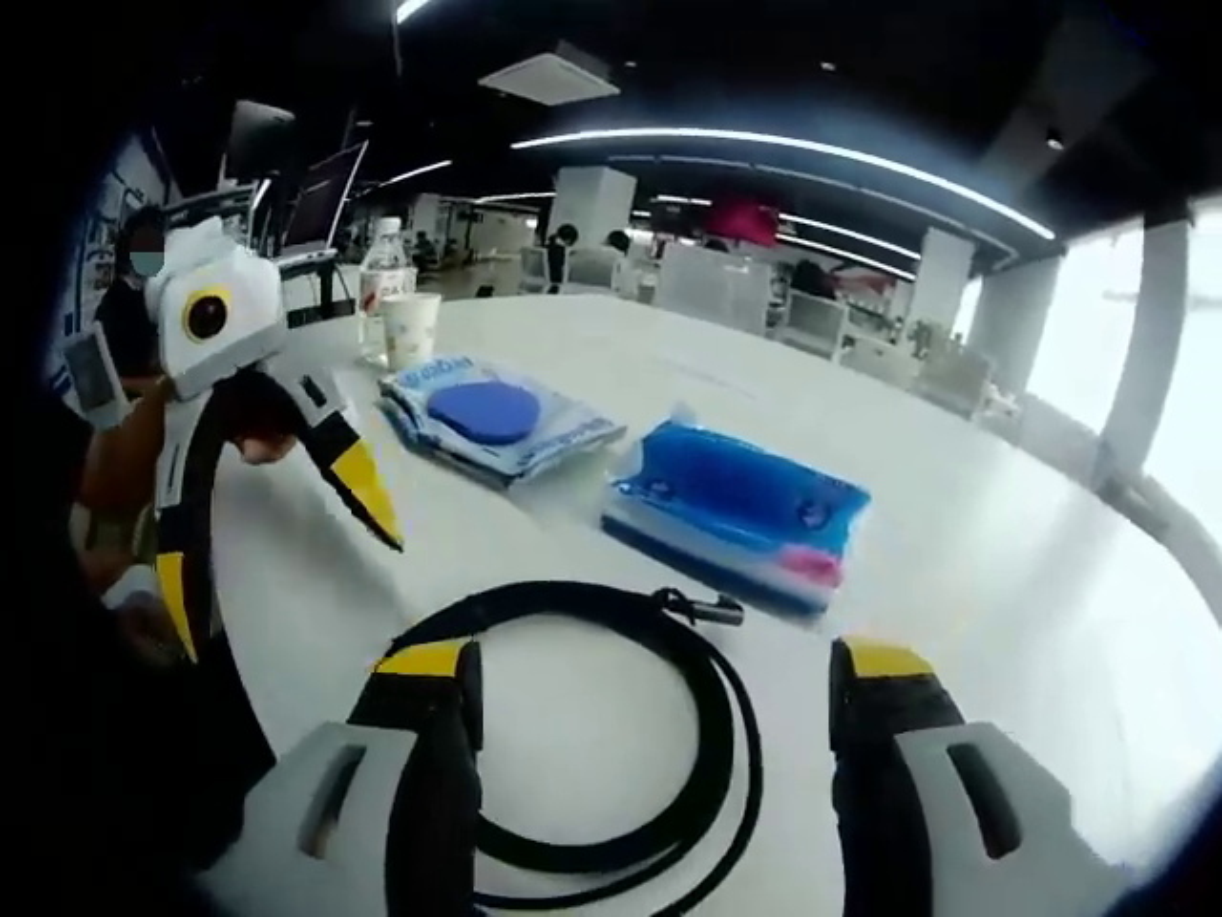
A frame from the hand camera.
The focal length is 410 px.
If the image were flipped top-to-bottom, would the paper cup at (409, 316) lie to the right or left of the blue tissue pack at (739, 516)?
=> left
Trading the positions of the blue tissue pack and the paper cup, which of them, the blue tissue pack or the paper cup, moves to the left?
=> the blue tissue pack
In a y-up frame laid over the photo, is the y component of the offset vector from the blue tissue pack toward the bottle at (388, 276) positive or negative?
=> positive
